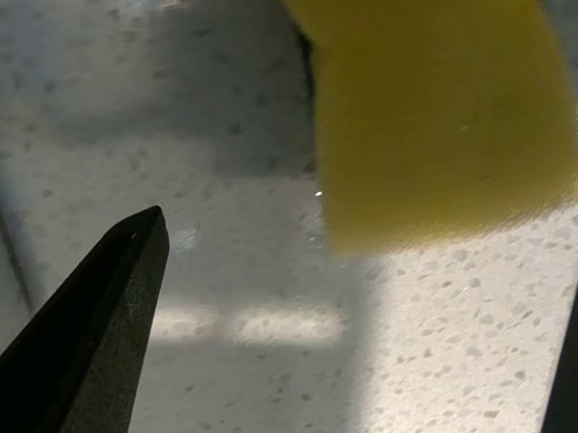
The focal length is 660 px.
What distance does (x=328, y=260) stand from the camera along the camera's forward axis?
0.175 metres

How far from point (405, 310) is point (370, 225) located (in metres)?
0.053

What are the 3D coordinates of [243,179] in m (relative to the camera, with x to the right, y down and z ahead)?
(-0.010, -0.009, 0.162)

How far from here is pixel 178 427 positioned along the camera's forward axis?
210 millimetres

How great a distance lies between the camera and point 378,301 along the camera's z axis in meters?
0.184

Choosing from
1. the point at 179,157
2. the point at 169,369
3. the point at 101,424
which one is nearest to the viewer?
the point at 101,424

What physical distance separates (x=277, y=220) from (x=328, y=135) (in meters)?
0.040

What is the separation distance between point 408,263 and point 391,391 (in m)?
0.050

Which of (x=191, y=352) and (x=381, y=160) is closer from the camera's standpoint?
(x=381, y=160)

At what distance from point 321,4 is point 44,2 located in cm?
5.8

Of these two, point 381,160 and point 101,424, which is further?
point 381,160

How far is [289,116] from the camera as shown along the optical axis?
0.505ft

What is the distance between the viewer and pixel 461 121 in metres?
0.130

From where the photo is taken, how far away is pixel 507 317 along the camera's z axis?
0.615 ft

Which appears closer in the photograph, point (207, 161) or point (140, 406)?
point (207, 161)

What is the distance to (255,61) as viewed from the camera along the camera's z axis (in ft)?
0.483

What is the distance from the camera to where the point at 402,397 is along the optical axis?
0.205 m

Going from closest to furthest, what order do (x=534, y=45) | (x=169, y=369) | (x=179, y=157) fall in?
(x=534, y=45) < (x=179, y=157) < (x=169, y=369)

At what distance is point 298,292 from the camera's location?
0.181 m

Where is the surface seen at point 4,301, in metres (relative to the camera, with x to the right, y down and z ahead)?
(-0.069, 0.021, 0.167)

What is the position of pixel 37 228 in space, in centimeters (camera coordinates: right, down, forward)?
(-6.1, 0.3, 16.9)

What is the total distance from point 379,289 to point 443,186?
0.052 metres

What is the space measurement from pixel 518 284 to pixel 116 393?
123 millimetres
